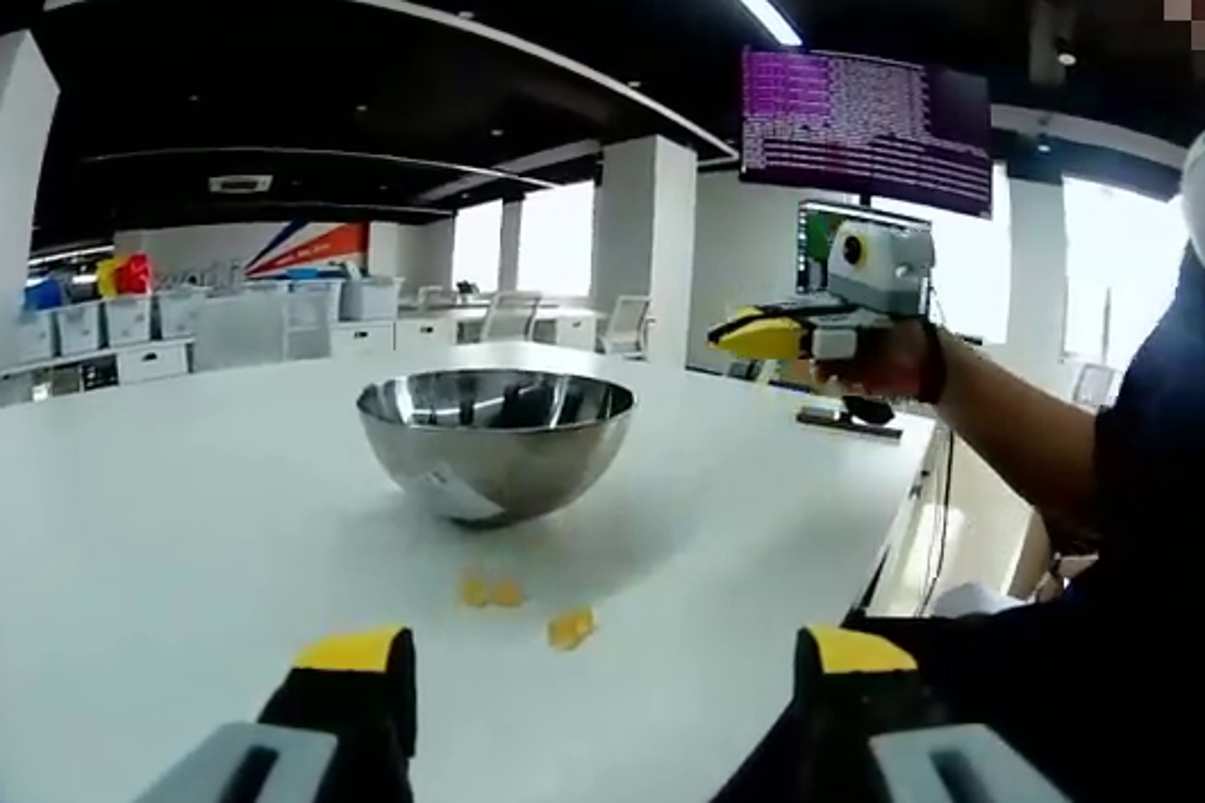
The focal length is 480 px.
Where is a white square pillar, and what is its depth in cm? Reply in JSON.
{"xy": [644, 226], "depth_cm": 449.5}
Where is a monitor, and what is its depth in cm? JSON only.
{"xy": [856, 123], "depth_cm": 82.9}
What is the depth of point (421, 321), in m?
2.64
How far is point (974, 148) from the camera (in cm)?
72.9
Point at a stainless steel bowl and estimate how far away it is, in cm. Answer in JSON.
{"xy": [487, 446], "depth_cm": 25.1}
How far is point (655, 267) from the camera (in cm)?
457.0
